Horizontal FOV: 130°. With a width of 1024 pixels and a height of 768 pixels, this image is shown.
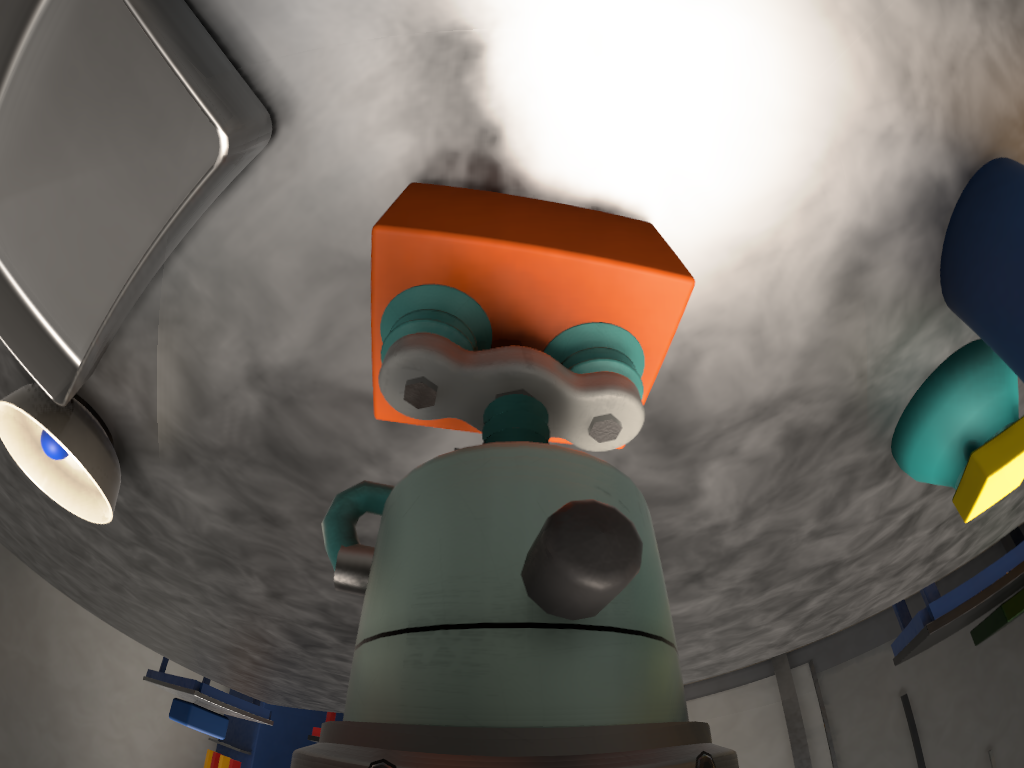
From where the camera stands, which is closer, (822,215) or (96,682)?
(822,215)

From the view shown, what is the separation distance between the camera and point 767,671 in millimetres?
3610

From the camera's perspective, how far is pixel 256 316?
181 mm

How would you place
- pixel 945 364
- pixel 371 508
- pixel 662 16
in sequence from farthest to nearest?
pixel 945 364 > pixel 662 16 > pixel 371 508

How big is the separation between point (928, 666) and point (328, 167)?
229.47 inches

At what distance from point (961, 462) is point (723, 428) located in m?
0.175

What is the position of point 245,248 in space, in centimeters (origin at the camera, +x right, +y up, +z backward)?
(-11.1, 5.6, -16.0)

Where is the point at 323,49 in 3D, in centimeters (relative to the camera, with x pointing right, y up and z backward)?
(-6.4, 11.3, -11.4)

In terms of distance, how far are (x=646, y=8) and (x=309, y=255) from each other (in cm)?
15.4

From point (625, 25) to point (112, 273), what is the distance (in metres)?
0.247

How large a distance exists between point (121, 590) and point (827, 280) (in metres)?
0.908

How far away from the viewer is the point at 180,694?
233.2cm

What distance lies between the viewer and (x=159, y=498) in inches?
11.13

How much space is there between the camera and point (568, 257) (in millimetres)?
114

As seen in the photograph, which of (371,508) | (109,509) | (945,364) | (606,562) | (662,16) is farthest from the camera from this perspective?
(109,509)

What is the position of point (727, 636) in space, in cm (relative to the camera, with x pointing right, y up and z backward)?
(26.7, -31.2, -45.5)

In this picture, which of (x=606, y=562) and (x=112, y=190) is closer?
(x=606, y=562)

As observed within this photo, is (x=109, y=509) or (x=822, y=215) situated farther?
(x=109, y=509)

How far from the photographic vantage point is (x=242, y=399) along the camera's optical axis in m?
0.213

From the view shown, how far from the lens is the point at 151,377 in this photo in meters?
0.203

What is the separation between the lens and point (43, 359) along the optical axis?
0.551ft

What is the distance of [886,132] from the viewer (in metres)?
0.120

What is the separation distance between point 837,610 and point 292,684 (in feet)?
3.205
